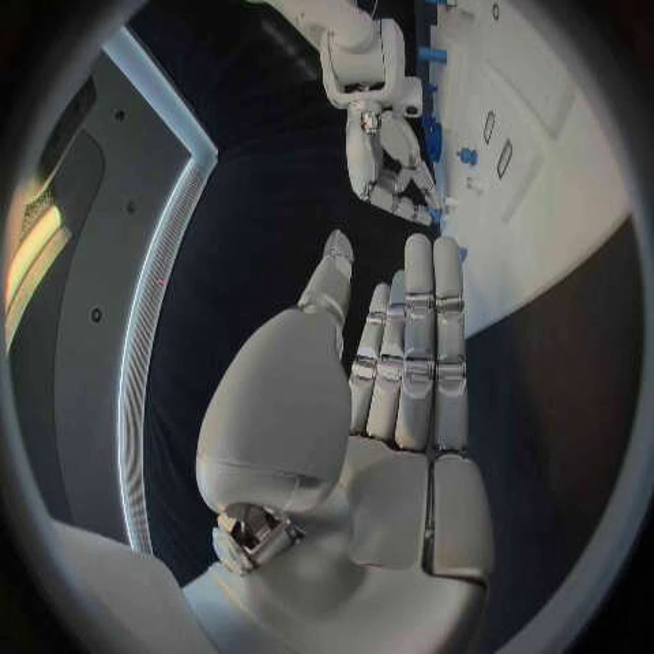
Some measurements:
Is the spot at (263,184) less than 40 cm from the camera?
Nope.
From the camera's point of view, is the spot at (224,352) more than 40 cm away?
Yep.
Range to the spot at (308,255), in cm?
79.6 cm.
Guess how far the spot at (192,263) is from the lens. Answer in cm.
107.1 cm.
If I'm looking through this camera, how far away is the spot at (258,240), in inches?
35.8 in.
